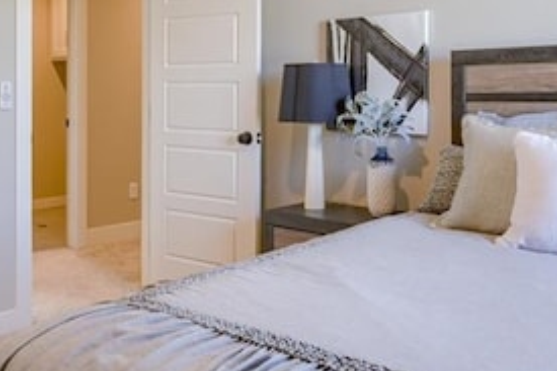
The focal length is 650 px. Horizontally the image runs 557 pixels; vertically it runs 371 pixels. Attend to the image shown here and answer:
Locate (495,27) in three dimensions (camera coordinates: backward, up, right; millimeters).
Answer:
(-2812, 692, 940)

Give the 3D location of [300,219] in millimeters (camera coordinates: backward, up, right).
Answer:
(-3025, -146, 98)

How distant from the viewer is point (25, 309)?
3392mm

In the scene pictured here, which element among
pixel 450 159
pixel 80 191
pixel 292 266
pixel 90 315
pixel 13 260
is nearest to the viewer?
pixel 90 315

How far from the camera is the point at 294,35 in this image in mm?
3535

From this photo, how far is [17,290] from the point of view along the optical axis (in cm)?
335

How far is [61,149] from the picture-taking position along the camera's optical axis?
261 inches

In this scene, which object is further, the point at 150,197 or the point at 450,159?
the point at 150,197

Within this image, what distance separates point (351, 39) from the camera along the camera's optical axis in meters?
3.26

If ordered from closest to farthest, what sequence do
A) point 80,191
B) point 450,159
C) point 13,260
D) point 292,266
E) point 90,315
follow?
point 90,315 < point 292,266 < point 450,159 < point 13,260 < point 80,191

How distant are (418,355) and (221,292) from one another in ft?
1.58

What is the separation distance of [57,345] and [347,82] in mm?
2269

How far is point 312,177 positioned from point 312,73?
512 millimetres

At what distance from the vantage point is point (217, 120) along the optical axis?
11.7 ft

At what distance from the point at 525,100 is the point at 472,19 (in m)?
0.45

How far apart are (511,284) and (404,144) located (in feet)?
5.39

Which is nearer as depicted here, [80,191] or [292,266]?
[292,266]

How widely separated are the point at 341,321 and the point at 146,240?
2795 millimetres

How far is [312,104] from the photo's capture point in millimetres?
3098

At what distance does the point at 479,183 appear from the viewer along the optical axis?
2.17 m

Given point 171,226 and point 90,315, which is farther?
point 171,226

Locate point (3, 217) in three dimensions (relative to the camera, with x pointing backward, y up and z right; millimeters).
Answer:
(-3248, -153, -1371)

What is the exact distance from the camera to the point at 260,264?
1.70 metres
